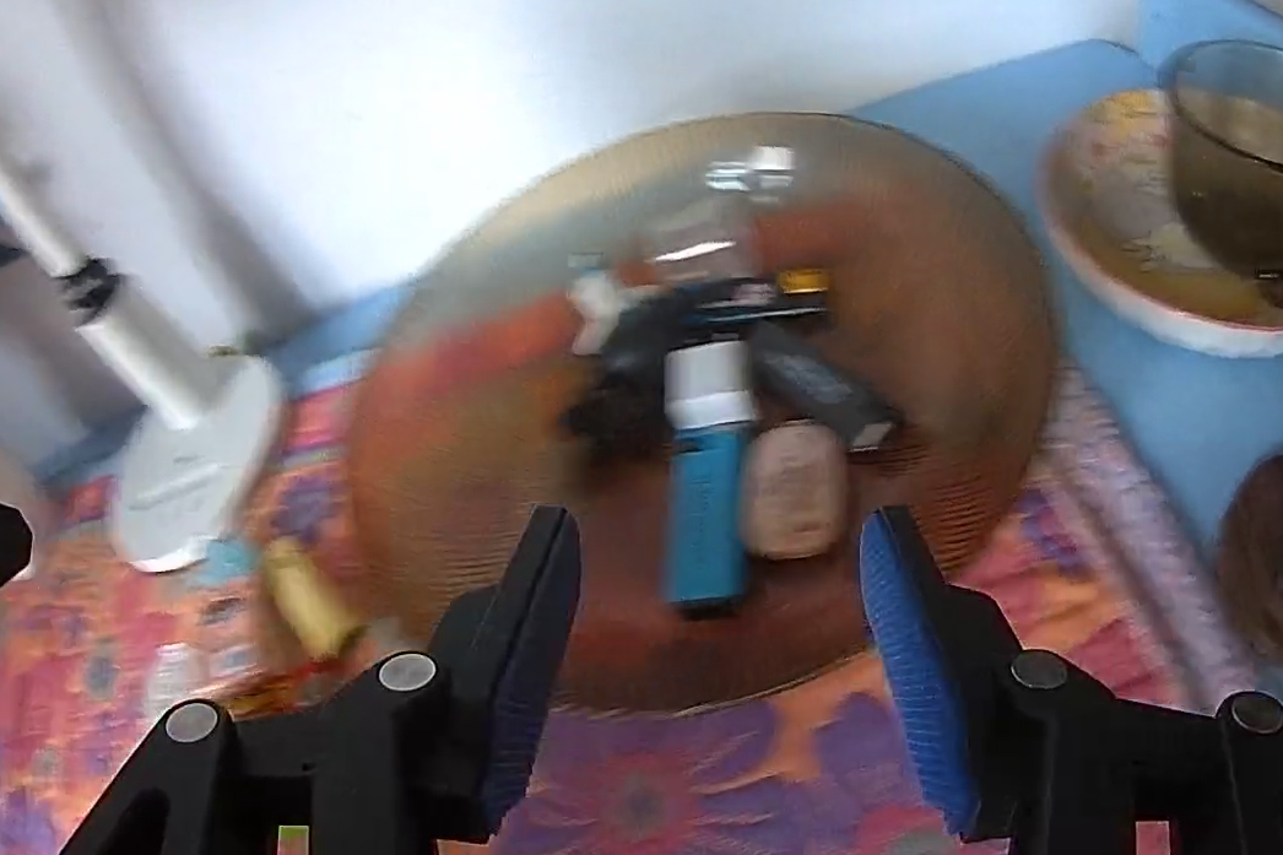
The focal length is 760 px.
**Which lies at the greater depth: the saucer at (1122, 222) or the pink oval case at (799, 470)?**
Looks like the saucer.

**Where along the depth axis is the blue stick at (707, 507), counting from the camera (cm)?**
Depth: 27.8 cm.

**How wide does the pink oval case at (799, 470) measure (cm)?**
I'd estimate 4.0 cm.

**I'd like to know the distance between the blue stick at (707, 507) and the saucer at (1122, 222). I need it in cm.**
Estimated: 24.8 cm.

